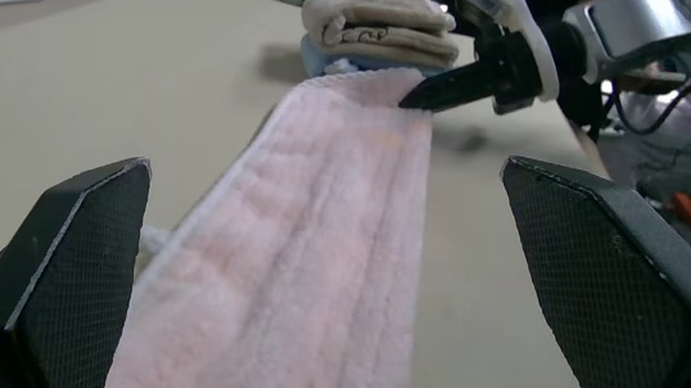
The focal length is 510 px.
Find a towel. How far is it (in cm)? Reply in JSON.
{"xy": [270, 321], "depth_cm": 20.9}
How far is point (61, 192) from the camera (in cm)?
7.7
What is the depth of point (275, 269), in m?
0.237
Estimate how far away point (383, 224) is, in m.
0.280
